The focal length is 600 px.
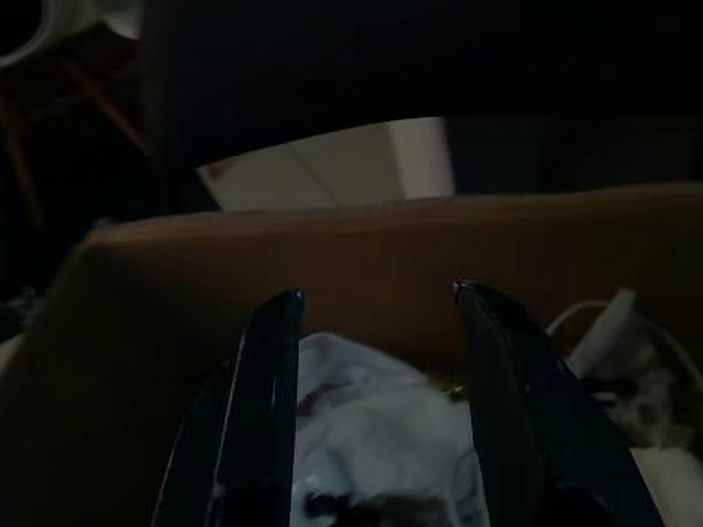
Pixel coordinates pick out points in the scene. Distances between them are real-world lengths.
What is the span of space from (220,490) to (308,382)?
1.121ft

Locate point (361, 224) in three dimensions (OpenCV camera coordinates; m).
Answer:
(0.006, -0.024, 0.362)

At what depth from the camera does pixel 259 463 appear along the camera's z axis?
69mm

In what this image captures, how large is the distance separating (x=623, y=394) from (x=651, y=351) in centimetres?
3.3

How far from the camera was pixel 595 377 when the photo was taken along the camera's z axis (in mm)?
367

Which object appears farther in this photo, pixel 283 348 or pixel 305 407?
pixel 305 407

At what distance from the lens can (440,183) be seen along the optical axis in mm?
718

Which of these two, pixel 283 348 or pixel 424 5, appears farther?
pixel 424 5

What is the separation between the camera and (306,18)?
422mm

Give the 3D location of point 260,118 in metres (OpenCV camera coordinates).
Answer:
(-0.070, -0.113, 0.458)

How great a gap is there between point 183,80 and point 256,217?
5.80 inches

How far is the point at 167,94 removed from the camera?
455 millimetres

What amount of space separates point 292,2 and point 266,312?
375 millimetres

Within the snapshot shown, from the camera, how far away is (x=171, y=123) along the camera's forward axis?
1.522 feet

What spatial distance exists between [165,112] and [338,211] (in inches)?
7.25

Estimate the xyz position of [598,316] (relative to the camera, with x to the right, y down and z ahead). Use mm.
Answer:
(149, 32, 371)

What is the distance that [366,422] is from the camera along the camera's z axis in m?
0.370

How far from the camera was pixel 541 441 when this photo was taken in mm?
73

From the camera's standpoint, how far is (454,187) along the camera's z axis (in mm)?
705

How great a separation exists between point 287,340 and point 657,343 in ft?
1.164

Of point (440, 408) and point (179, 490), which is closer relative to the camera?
point (179, 490)
